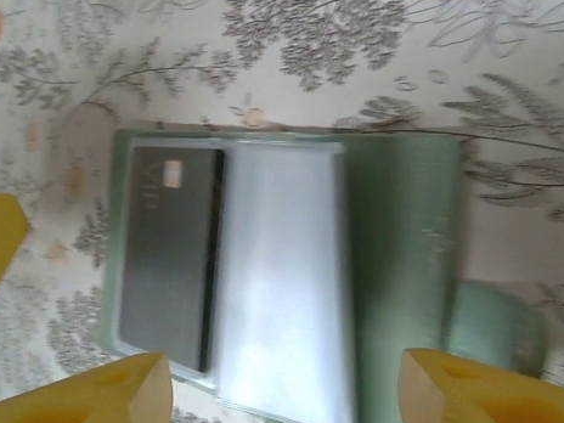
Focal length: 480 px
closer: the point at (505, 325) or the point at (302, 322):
point at (505, 325)
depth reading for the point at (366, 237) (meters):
0.151
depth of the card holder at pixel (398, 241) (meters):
0.146
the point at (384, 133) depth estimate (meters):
0.153
